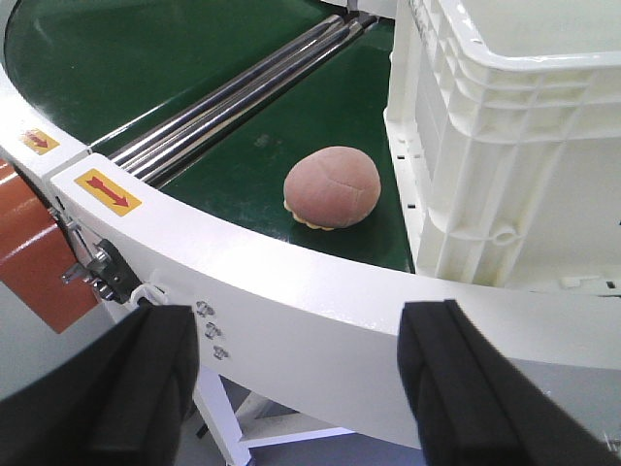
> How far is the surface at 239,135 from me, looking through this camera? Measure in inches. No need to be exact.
About 24in
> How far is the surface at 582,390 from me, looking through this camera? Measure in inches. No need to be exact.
About 14in
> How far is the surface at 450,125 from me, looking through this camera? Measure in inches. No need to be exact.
About 12in
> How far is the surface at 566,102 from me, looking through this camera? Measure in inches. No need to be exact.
About 11in
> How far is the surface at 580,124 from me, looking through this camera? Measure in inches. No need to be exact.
About 11in
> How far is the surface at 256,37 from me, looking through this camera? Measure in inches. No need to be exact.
About 30in
